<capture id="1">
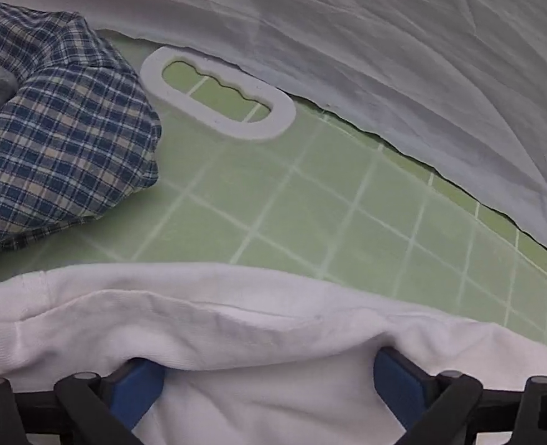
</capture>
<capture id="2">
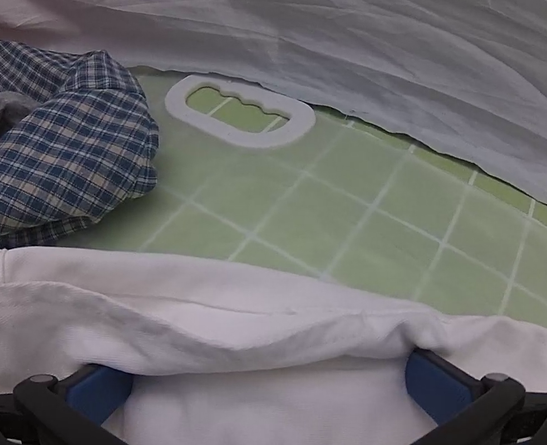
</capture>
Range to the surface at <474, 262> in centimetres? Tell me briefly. Approximately 17.5 centimetres.
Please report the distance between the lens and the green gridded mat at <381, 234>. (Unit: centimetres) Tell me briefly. Its depth is about 18.5 centimetres.
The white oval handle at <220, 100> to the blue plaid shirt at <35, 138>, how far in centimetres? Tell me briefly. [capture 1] roughly 11.6 centimetres
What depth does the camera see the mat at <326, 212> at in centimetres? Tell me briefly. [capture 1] Looks like 21.2 centimetres.
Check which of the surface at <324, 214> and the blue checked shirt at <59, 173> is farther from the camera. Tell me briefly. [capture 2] The surface at <324, 214>, by depth.
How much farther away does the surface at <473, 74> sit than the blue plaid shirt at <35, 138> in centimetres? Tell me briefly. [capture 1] Looks like 9.0 centimetres.
